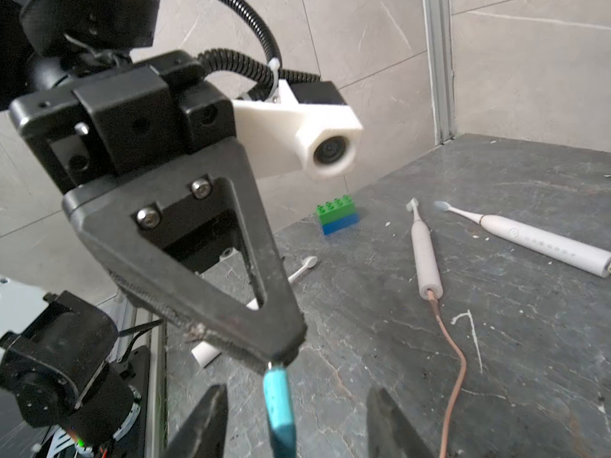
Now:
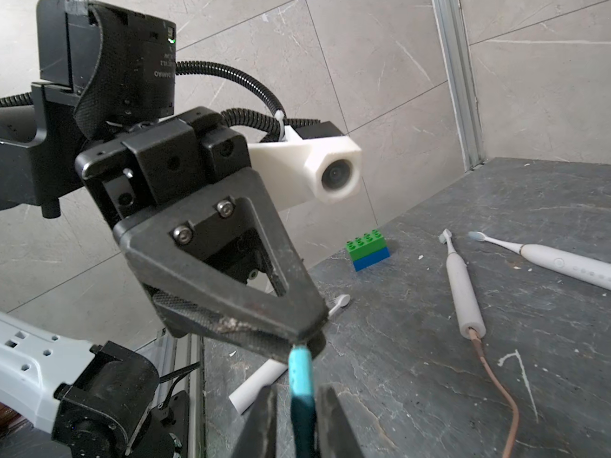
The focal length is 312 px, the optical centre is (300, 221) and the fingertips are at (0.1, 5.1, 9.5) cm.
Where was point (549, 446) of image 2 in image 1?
[490, 393]
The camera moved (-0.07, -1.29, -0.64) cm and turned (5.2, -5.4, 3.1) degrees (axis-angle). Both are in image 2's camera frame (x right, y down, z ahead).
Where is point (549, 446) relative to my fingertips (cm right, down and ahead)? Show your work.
Same point in image 1: (490, 393)
Lens distortion: small, but non-square pixels can throw off triangulation
Depth ≈ 23.6 cm
Right of the camera ≈ 19.0 cm
Down from the camera ≈ 15.9 cm
From the fingertips = (right, down, depth) - fingertips = (19.0, 15.9, 23.6) - (0.1, 5.1, 9.5) = (18.9, 10.8, 14.1) cm
If I closed now, would that point be between the fingertips? no
